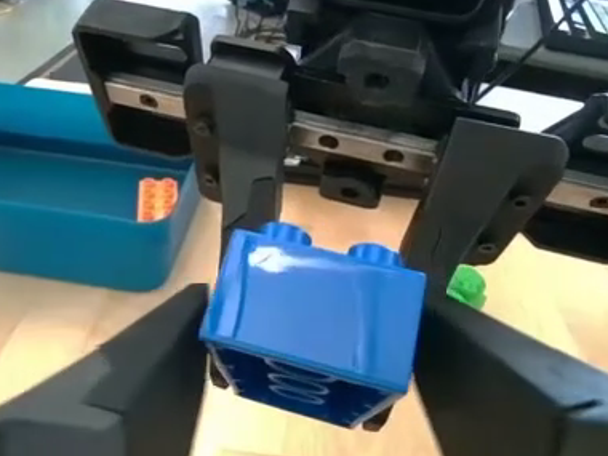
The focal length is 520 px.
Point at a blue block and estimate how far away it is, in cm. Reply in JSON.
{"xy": [309, 328], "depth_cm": 8.3}
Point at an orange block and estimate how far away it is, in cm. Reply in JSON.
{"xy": [156, 189], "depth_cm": 43.3}
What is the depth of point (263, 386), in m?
0.10
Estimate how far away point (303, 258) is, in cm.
8.8
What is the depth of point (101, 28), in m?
0.15
